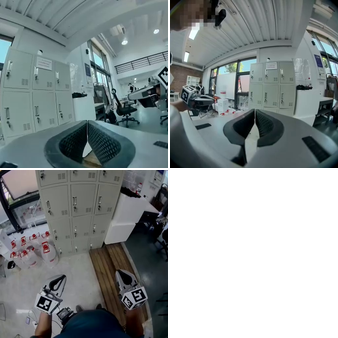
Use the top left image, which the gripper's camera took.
> Now find how far the spot at pixel 20,72 is from the lockers @ 34,103.
37cm.
> Depth-wise, which is further back, the spot at pixel 99,150 or the spot at pixel 90,33?
The spot at pixel 90,33.
> From the camera's point of view, is the lockers @ 34,103 or the spot at pixel 124,91 farther away?
The spot at pixel 124,91.
> What depth does the camera see the spot at pixel 113,28 at?
467cm.
